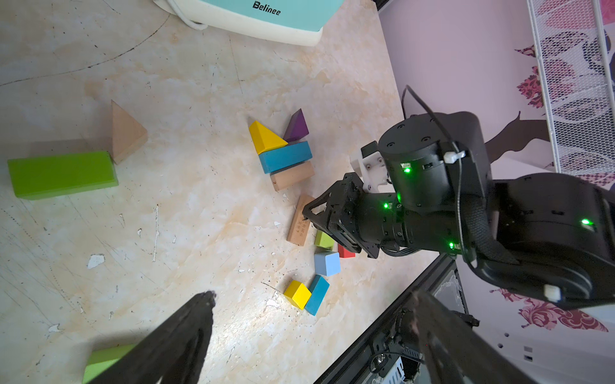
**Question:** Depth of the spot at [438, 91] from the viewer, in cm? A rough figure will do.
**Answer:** 60

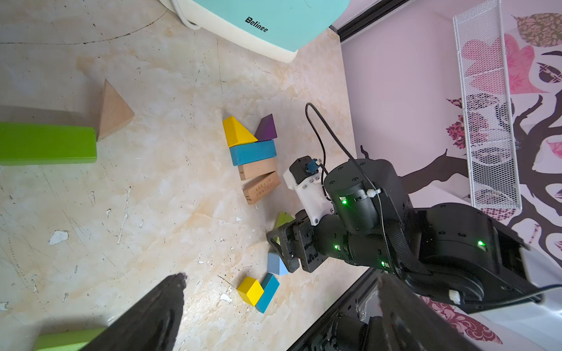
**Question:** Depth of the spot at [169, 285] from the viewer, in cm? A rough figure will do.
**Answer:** 9

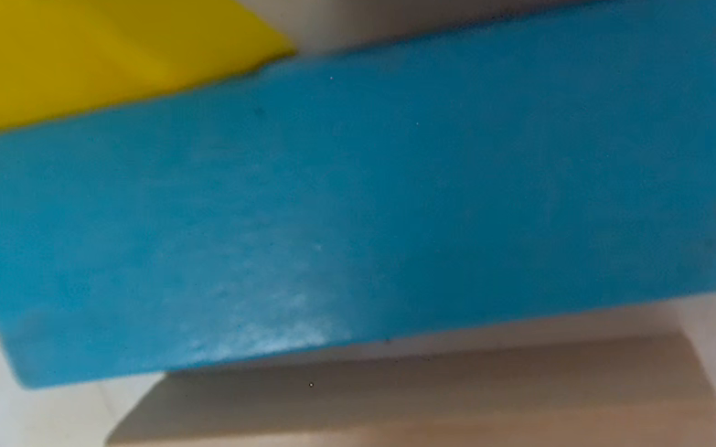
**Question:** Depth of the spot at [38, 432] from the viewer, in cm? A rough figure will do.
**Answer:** 11

